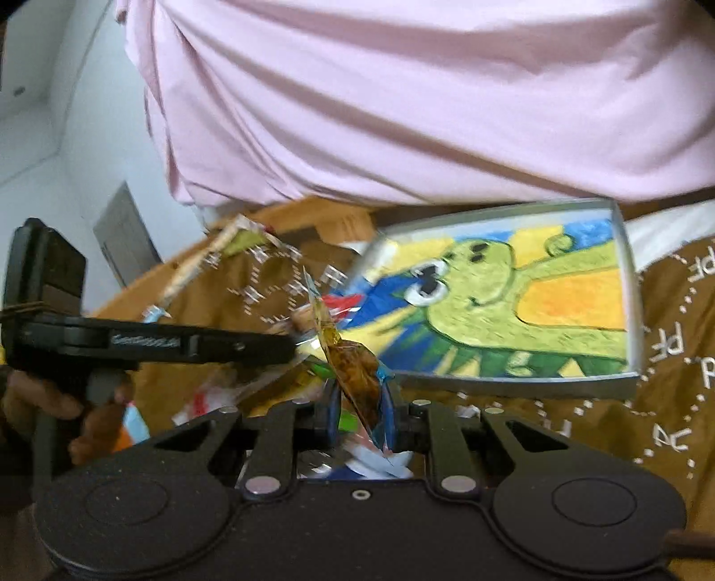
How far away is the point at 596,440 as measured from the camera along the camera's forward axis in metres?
0.17

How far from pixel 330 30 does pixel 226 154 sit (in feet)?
1.16

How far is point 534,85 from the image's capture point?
31.1cm

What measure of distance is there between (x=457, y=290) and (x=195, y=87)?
0.67 metres

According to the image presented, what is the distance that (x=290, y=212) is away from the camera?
0.61 meters

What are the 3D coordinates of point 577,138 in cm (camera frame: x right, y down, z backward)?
(25.3, -20.1, -29.6)

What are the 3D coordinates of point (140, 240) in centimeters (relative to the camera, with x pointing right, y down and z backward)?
(-96.9, -29.9, -121.2)

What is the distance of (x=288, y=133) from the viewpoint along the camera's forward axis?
50.9cm

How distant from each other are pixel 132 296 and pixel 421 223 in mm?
556

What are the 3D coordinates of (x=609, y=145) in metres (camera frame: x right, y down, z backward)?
(0.287, -0.190, -0.274)

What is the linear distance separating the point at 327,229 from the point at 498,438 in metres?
0.55

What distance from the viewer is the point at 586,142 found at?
29.1 centimetres

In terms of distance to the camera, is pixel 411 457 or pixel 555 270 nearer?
pixel 411 457

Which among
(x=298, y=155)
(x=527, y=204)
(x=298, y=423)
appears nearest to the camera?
(x=298, y=423)

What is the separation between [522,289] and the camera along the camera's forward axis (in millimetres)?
321

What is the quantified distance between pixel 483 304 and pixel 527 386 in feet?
0.43

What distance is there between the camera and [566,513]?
1.64 inches

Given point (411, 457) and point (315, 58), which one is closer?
point (411, 457)

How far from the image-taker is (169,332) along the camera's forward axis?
0.451ft

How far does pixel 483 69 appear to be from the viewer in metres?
0.33

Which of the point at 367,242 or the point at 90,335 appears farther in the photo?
the point at 367,242

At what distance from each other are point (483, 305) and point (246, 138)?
0.56 m

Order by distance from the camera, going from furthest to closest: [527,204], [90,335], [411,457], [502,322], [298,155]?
[298,155], [527,204], [502,322], [411,457], [90,335]
